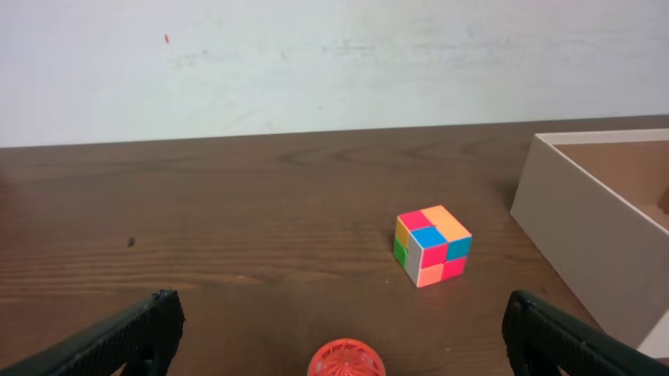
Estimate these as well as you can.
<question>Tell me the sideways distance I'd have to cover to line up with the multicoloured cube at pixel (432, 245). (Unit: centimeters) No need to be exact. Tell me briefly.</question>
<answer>Just about 8 cm to the right.</answer>
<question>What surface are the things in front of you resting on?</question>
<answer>A dark brown wood-grain tabletop</answer>
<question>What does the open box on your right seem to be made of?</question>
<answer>Cardboard, with a pale outside</answer>
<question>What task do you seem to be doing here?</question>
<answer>I seem to be picking up small objects from the table, perhaps to put them in the open box.</answer>
